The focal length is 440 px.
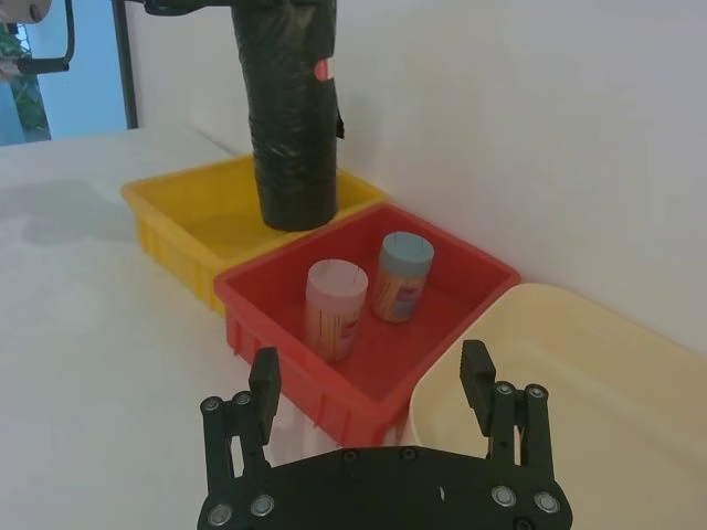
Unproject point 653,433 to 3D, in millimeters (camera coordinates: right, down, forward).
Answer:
(260, 147, 375)

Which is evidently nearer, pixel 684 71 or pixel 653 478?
pixel 684 71

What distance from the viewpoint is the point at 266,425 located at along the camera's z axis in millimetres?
144

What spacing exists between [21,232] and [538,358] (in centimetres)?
55.2

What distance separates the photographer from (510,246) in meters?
0.444

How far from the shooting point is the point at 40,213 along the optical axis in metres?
0.486

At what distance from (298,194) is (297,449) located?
0.189 metres

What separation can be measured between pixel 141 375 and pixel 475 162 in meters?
0.363

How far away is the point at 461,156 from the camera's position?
44.6 cm

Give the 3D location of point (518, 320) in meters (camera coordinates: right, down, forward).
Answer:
(0.158, 0.054, 0.420)

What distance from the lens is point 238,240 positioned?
50.7 centimetres

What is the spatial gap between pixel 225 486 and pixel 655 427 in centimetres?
41.1

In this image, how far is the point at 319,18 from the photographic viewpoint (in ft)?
0.683

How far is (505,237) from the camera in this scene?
0.445 metres

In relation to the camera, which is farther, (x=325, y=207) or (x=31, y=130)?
(x=31, y=130)

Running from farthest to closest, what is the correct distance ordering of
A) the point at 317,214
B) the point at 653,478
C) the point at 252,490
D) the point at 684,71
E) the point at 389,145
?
the point at 389,145, the point at 653,478, the point at 684,71, the point at 317,214, the point at 252,490

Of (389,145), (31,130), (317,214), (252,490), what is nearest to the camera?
(252,490)

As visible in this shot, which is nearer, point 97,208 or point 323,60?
point 323,60

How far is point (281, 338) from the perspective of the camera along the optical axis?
30.8 cm

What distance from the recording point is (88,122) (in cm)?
106.4

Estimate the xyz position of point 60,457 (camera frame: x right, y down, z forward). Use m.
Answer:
(-0.203, 0.132, 0.295)

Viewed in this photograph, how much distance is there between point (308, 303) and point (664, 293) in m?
0.300

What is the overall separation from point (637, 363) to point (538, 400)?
11.98 inches
